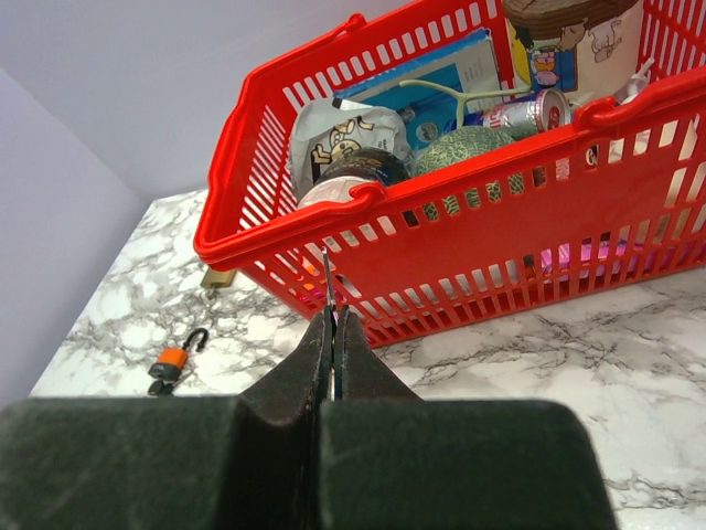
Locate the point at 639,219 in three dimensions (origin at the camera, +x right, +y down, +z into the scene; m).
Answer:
(0.224, -0.038, 0.339)

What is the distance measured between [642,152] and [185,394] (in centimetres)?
57.2

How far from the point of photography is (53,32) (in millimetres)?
701

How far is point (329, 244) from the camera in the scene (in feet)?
1.114

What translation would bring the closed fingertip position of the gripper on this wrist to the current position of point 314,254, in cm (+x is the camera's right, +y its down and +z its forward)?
(-2.7, -3.0, 20.1)

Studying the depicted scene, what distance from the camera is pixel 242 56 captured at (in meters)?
0.674

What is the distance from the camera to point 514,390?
41.4 centimetres

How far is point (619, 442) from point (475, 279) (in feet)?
0.578

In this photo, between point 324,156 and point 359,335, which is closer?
point 359,335

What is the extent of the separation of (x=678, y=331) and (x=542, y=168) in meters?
0.207

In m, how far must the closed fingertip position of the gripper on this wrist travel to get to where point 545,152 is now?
0.192

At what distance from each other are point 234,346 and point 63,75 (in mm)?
601

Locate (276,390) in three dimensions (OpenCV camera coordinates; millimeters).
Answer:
(-15, 24, 83)

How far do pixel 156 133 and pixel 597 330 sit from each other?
82.0cm

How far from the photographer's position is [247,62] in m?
0.679

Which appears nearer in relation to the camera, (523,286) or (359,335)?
(359,335)

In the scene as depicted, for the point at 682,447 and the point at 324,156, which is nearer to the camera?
the point at 682,447

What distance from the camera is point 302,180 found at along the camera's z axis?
47.8 cm

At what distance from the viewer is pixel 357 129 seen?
459 mm

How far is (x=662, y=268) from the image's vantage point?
406mm

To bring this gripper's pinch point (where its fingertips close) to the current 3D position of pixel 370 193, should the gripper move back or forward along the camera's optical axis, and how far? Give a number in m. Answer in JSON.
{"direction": "forward", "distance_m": 0.137}

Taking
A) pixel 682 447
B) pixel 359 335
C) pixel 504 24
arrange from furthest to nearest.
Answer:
pixel 504 24, pixel 682 447, pixel 359 335

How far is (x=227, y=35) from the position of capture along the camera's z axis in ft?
2.129

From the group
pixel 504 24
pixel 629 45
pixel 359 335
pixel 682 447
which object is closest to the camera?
pixel 359 335

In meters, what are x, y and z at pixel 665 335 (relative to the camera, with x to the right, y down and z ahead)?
(0.281, 0.061, 0.388)

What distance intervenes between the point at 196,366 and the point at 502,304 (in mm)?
423

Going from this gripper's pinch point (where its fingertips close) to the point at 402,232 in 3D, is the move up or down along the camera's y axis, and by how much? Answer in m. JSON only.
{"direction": "up", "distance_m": 0.046}
